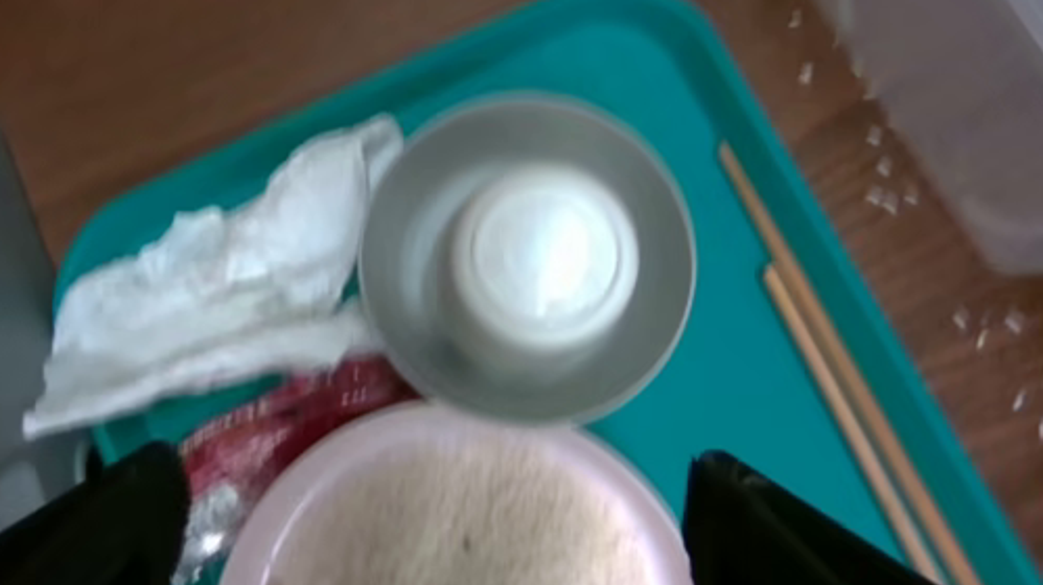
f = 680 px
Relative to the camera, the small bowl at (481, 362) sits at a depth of 23.9 cm.
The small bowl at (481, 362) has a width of 11.9 cm.
